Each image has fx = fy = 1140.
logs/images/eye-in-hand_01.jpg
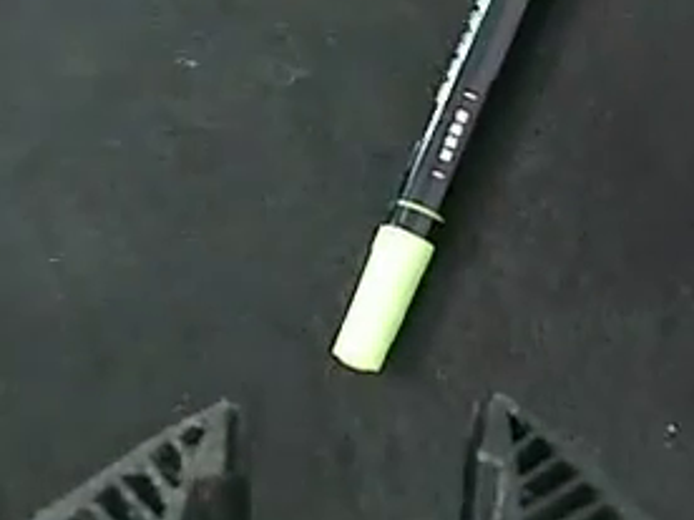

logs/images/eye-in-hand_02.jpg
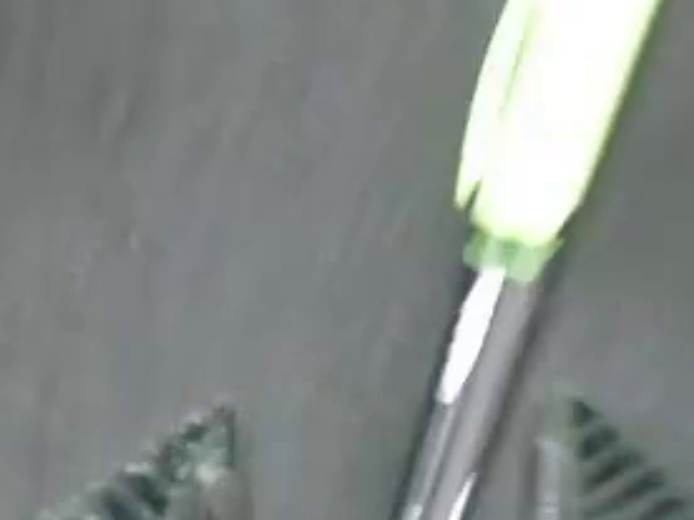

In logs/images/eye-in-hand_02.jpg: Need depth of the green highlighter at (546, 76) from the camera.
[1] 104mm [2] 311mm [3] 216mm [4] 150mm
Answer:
[4]
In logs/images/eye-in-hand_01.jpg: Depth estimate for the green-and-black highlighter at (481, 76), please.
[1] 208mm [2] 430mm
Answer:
[1]
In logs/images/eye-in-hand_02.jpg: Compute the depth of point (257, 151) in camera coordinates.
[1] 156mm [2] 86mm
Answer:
[1]
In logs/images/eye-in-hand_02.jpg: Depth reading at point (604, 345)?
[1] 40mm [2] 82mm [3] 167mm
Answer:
[3]
